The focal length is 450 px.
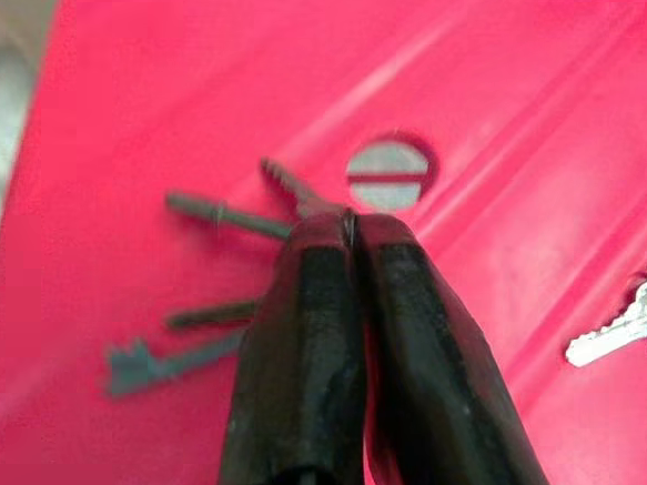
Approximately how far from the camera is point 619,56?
14.8 centimetres

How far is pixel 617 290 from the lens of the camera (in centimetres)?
12.2

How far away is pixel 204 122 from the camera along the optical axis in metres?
0.126

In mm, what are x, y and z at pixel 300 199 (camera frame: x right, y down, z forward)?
(-6, -11, 118)

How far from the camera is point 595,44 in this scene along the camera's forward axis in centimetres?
14.8

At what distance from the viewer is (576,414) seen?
113mm

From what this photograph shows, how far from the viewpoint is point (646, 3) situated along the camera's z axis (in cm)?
15.5

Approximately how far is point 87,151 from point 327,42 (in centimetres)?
7.7

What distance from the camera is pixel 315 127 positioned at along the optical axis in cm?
13.0

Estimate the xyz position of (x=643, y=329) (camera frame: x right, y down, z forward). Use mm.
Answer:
(85, 23, 119)

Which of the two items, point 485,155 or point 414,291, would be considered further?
point 485,155

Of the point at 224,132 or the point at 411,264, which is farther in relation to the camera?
the point at 224,132

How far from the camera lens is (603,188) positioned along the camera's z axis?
0.439 feet

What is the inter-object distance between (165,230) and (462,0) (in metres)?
0.121

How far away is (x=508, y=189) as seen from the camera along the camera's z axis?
13.0 cm

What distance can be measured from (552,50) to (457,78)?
36mm

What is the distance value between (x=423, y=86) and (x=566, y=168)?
0.164 feet

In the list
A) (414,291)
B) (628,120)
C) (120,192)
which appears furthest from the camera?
(628,120)

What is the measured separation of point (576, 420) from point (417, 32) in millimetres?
120

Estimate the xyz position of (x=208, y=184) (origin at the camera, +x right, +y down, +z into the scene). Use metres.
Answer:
(-0.031, -0.016, 0.120)

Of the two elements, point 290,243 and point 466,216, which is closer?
point 290,243

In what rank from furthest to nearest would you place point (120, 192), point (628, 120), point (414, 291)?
point (628, 120) > point (120, 192) > point (414, 291)
